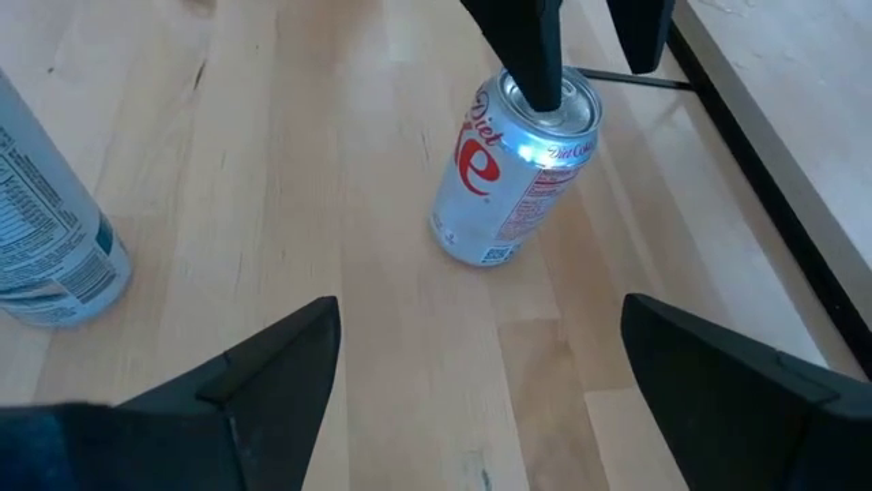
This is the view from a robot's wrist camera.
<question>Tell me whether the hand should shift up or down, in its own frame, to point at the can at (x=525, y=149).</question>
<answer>Up.</answer>
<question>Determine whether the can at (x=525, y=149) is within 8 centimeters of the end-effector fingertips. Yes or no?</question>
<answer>No.</answer>
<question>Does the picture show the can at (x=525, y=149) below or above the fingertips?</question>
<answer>Above.</answer>
